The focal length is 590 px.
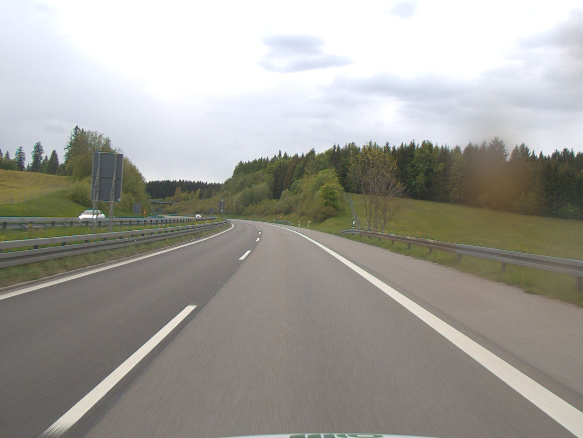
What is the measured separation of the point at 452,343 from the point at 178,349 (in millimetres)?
3319

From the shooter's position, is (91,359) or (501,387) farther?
(91,359)

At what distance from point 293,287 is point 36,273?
619cm

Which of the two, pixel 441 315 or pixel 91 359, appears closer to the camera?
pixel 91 359

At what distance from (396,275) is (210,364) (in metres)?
10.7

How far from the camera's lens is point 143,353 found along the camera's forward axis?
672 cm

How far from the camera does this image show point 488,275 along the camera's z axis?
15936 mm

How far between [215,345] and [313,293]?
5160 mm

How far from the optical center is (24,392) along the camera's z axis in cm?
524

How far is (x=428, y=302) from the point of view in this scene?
10895 millimetres

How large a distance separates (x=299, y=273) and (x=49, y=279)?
6522mm

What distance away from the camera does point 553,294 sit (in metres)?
12.0

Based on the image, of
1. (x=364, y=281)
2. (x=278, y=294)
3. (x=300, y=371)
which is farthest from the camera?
(x=364, y=281)

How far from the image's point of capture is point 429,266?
19.2m

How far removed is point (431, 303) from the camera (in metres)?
10.6

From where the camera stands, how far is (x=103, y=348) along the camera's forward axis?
7015mm

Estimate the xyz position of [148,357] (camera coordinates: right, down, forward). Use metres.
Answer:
(-1.58, 1.46, 6.56)

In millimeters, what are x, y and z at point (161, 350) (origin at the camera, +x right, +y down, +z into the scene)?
(-1512, 1453, 6882)

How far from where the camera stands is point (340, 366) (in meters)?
6.12

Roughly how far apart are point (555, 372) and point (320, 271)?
37.7 feet

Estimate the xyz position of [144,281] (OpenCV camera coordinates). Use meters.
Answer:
(-3.57, 1.46, 14.40)

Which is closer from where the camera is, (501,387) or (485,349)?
(501,387)

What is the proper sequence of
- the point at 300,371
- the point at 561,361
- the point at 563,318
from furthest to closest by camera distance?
1. the point at 563,318
2. the point at 561,361
3. the point at 300,371
